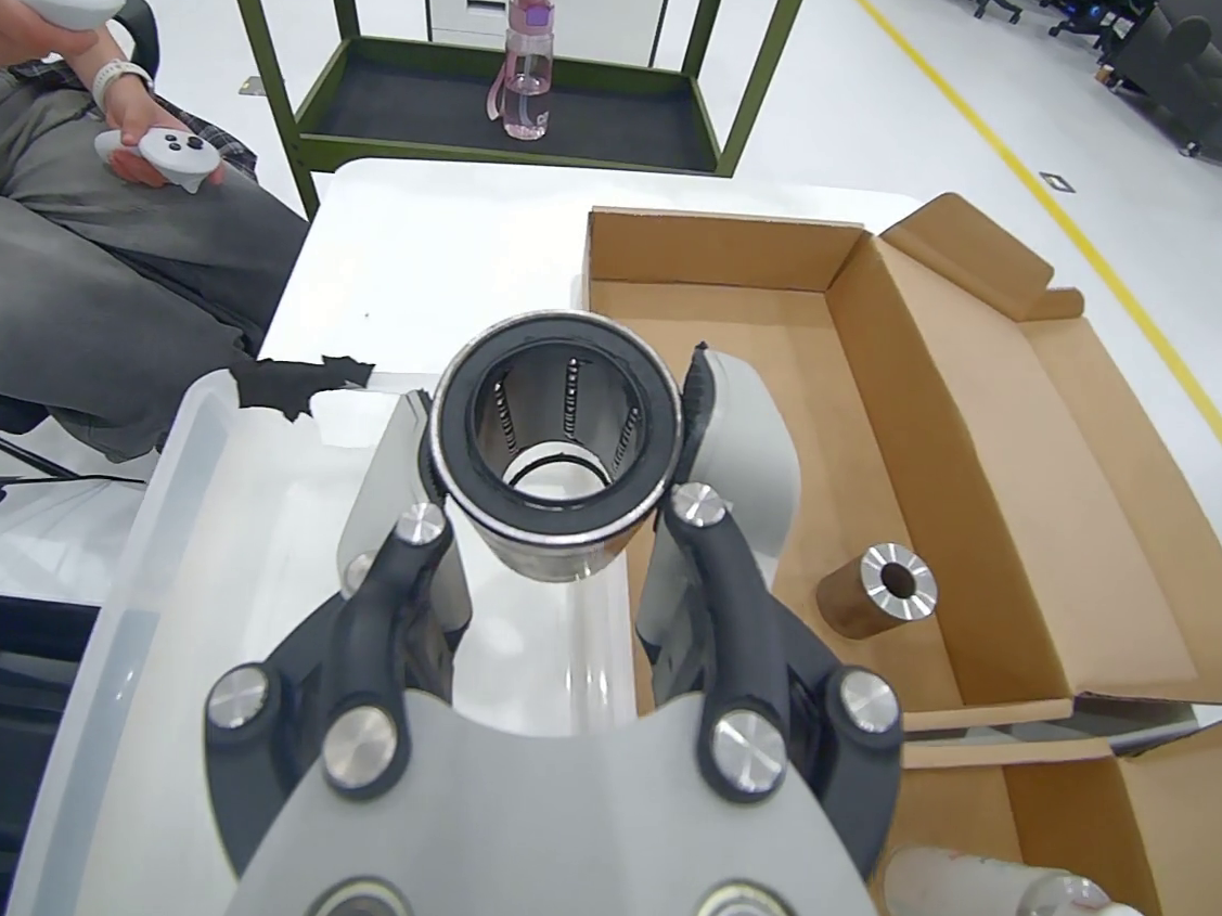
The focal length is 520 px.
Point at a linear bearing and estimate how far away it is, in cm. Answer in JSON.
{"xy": [550, 534], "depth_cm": 9.9}
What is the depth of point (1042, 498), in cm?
28.4
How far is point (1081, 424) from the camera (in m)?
0.39
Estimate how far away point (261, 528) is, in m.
0.30
